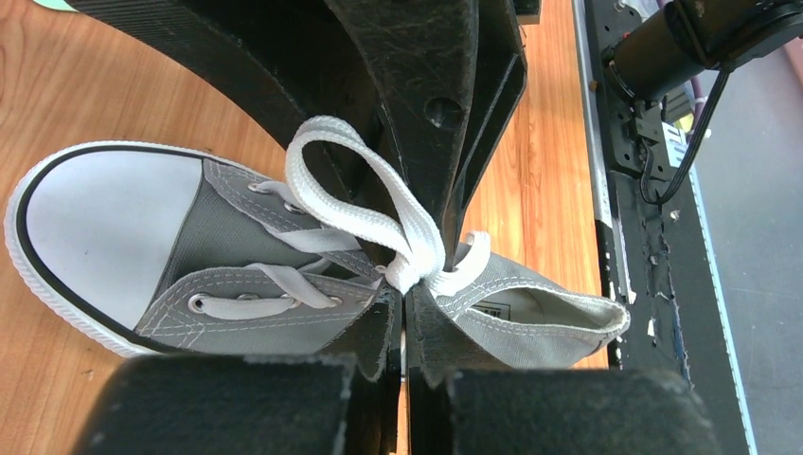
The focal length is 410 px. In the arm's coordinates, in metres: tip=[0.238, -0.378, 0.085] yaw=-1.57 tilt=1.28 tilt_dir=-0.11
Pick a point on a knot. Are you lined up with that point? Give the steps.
Knot: at (414, 273)
Spot straight below the gripper: (405, 279)
Offset right in the image ≈ -0.006 m (measured parallel to the ground, though from here the point appears right of the landing spot)
Offset up in the image ≈ -0.004 m
Image right, in the arm's axes = (cos(yaw), sin(yaw)) = (cos(-1.57), sin(-1.57)) = (0.001, -1.000)
Image up, in the arm's axes = (-sin(yaw), cos(yaw)) = (1.000, 0.001)
Move = offset right · image right + offset up · image up = -0.006 · (0.001, -1.000) + (-0.004) · (1.000, 0.001) = (-0.004, 0.006) m
Goal = tip + move = (0.238, -0.378) + (-0.004, 0.006) = (0.234, -0.372) m
Distance to move = √((-0.004)² + 0.006²) = 0.007 m
Lined up (within 0.02 m)? 0.007 < 0.02, so yes
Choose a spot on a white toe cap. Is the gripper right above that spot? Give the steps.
White toe cap: at (95, 227)
Spot straight below the gripper: (405, 279)
Offset right in the image ≈ -0.107 m
Offset up in the image ≈ 0.014 m
Image right, in the arm's axes = (cos(yaw), sin(yaw)) = (cos(-1.57), sin(-1.57)) = (0.001, -1.000)
Image up, in the arm's axes = (-sin(yaw), cos(yaw)) = (1.000, 0.001)
Move = offset right · image right + offset up · image up = -0.107 · (0.001, -1.000) + 0.014 · (1.000, 0.001) = (0.014, 0.107) m
Goal = tip + move = (0.238, -0.378) + (0.014, 0.107) = (0.252, -0.271) m
Distance to move = √(0.014² + 0.107²) = 0.108 m
Lined up (within 0.02 m)? 0.108 ≥ 0.02, so no
